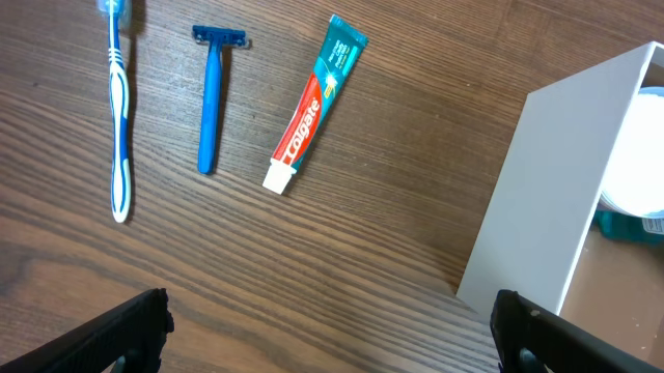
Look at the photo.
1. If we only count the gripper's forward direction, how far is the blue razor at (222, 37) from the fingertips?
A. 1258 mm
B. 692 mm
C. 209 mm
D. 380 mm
C. 209 mm
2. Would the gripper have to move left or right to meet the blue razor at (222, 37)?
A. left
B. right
A. left
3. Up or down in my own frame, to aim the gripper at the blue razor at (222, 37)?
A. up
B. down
A. up
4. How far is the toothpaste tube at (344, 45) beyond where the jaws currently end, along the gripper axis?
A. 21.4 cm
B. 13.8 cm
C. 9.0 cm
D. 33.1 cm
A. 21.4 cm
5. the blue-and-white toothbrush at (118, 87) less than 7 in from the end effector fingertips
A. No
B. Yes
A. No
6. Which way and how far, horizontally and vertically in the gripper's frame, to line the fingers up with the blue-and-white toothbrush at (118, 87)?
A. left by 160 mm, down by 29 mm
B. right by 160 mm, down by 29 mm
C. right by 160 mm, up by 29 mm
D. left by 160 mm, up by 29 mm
D. left by 160 mm, up by 29 mm
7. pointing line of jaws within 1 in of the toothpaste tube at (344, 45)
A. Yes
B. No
B. No
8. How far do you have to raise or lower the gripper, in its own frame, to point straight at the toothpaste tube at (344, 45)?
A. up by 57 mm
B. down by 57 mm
A. up by 57 mm
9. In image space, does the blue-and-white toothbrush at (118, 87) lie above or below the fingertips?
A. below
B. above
B. above
